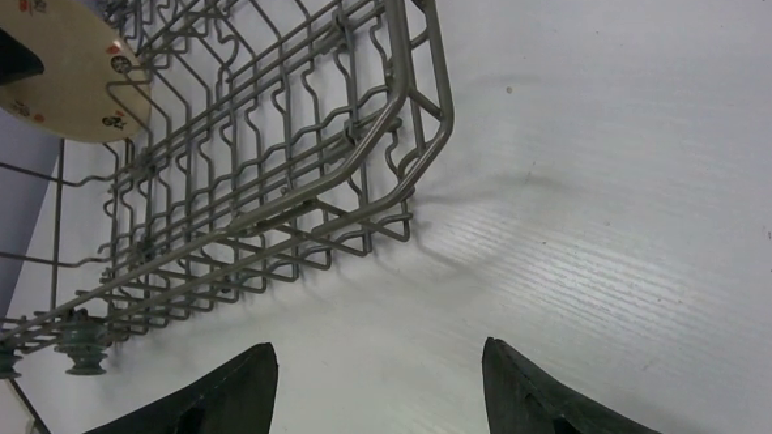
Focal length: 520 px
Question: Find which of the dish rack at x=282, y=152 and the cream plate at x=68, y=101 is closer to the robot's fingertips.
A) the dish rack
B) the cream plate
Answer: A

